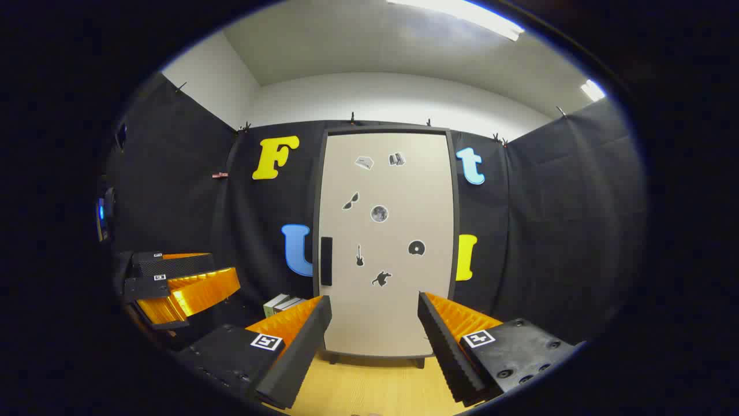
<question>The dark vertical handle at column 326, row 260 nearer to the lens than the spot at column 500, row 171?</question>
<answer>Yes.</answer>
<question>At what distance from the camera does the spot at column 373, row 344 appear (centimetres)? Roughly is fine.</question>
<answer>44 centimetres.</answer>
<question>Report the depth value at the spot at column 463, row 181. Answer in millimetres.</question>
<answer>1020 millimetres.</answer>
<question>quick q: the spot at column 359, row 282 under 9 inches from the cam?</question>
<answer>No.</answer>
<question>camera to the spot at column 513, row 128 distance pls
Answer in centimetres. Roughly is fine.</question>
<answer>114 centimetres.</answer>
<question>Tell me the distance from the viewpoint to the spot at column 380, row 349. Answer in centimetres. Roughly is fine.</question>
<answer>43 centimetres.</answer>
